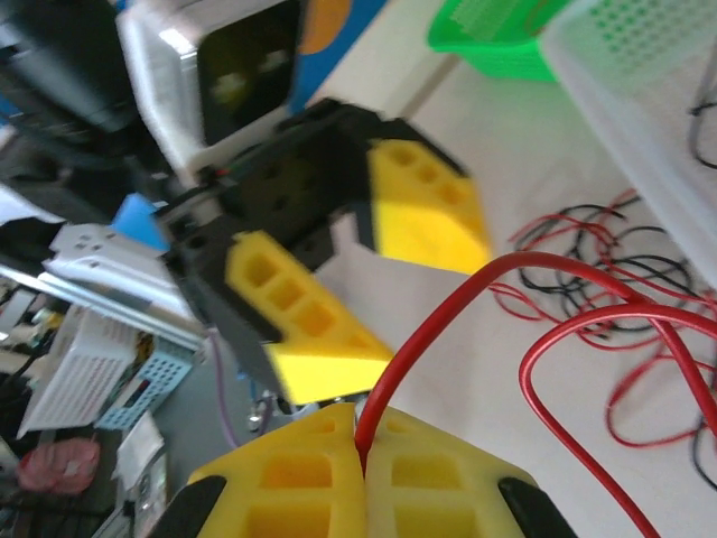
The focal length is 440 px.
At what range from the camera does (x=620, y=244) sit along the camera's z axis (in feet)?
1.235

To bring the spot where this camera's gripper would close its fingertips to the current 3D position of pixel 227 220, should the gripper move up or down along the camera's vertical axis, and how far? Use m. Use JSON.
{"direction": "up", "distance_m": 0.050}

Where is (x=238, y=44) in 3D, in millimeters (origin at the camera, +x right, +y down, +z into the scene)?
(-32, -61, 119)

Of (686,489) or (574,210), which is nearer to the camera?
(686,489)

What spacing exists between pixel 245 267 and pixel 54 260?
1.294ft

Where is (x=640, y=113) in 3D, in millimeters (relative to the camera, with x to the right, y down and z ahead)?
(271, -148, 416)

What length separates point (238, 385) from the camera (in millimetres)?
703

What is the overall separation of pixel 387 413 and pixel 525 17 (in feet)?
2.305

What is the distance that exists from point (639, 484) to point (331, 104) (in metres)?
0.312

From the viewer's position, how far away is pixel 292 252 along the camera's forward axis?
19.1 centimetres

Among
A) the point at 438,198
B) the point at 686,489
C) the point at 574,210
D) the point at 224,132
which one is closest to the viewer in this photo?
the point at 224,132

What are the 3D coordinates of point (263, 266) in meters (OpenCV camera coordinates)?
(-0.029, -0.001, 0.140)

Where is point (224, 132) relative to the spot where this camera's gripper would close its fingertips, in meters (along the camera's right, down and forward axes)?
(-0.044, -0.078, 0.049)

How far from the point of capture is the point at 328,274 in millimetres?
681

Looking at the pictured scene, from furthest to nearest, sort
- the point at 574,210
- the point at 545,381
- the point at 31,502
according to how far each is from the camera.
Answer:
the point at 31,502, the point at 574,210, the point at 545,381

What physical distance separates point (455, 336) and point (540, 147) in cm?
23.6

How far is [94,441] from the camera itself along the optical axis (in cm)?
300.3

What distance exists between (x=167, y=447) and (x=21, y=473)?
108.50 inches

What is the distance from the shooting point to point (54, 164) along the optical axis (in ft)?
0.761

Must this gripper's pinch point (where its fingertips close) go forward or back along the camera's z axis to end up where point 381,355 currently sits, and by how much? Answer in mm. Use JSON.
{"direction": "forward", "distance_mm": 34}

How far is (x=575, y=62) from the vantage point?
0.396 meters

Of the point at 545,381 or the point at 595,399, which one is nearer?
the point at 595,399

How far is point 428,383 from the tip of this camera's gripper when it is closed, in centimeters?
37.5

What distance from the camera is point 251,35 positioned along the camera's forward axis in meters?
0.120

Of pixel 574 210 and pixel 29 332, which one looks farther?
pixel 29 332

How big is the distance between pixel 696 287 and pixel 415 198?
0.910ft

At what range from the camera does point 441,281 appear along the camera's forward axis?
19.92 inches
